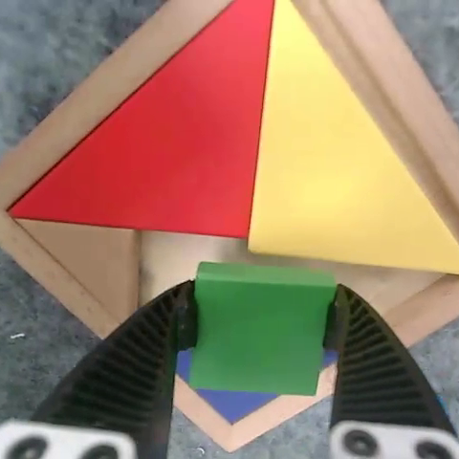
Q: Would you mind estimating how wide the green square is?
A: 0.034 m
Q: Could you tell me how far apart the red triangle at (168,153) and the green square at (258,329) really are?
A: 0.053 m
